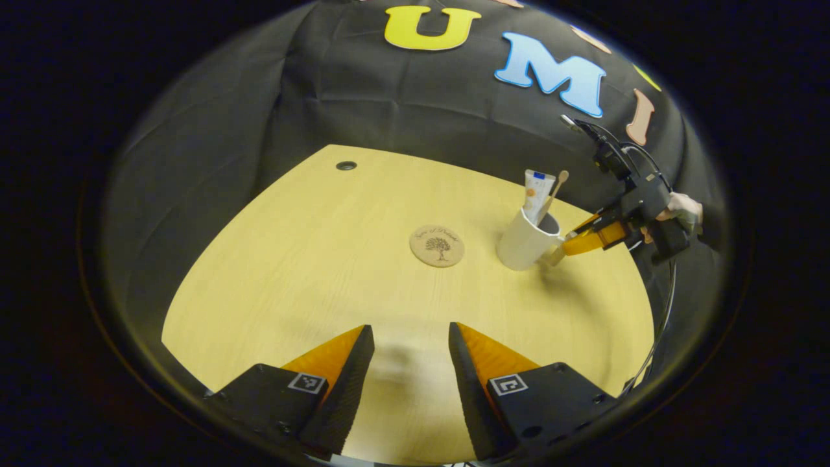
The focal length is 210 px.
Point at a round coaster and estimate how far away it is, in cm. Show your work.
Location: (436, 244)
Opposite edges: (410, 246), (463, 246)
Size in pixels = 463 - 410 = 53 px
Actual size ≈ 10.1 cm
Depth = focal length * actual size / size in pixels = 210 * 10.1 / 53 = 40.0 cm
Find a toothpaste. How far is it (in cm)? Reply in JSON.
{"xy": [540, 180], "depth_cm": 28.2}
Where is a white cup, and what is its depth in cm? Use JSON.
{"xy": [526, 242], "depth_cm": 31.1}
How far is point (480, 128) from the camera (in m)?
0.561
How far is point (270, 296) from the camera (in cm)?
24.6
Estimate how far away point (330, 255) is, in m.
0.323
